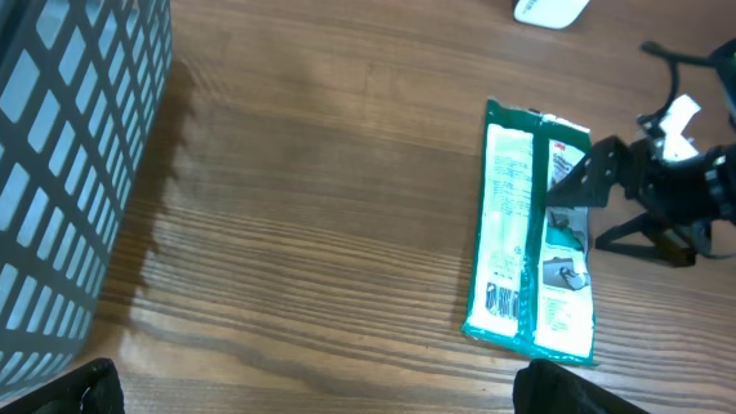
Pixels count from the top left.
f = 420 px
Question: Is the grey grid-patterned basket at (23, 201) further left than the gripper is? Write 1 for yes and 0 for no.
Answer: 1

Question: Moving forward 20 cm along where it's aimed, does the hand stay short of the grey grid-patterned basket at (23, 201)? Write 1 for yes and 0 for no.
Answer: 0

